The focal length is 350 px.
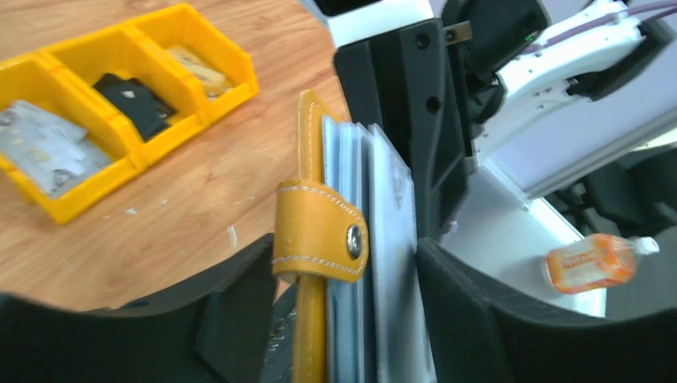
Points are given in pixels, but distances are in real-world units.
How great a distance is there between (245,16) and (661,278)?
11.453ft

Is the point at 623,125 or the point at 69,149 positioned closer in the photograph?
the point at 69,149

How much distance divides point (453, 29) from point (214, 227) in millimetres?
423

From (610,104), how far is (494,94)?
56.3cm

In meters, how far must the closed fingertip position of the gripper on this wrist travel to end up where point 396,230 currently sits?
0.03

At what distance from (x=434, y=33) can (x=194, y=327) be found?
6.48 inches

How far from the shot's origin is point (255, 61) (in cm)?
68.8

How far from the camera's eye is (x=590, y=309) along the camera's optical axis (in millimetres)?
794

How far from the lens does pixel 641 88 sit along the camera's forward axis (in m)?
0.65

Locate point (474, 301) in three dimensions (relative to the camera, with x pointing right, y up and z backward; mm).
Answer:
(29, -24, -77)

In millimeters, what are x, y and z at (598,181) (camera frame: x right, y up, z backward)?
(1531, 82, -2056)

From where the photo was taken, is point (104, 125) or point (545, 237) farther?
point (545, 237)

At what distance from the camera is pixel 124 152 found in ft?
1.46

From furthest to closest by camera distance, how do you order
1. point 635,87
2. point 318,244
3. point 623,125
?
1. point 623,125
2. point 635,87
3. point 318,244

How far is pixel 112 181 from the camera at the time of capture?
17.07 inches

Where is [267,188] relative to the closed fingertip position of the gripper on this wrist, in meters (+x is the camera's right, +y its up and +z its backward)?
(-0.127, 0.029, -0.417)

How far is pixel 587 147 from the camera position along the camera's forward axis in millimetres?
760

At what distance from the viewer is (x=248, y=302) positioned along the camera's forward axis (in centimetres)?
10.0

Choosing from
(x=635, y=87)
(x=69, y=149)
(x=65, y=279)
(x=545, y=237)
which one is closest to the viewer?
(x=65, y=279)

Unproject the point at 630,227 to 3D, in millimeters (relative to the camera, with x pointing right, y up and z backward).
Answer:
(1698, -194, -2024)

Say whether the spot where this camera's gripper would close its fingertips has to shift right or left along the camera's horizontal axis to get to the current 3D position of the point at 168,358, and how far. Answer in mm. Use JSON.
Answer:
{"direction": "left", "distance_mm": 29}

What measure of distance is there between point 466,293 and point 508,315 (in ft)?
0.07

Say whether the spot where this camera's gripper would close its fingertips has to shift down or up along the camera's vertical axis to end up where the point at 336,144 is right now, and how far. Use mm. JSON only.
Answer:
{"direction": "up", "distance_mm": 38}

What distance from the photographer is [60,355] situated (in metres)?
0.04

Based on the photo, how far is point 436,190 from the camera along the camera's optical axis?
0.576ft

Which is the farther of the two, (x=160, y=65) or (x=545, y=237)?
(x=545, y=237)

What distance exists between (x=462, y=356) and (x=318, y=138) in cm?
8.2
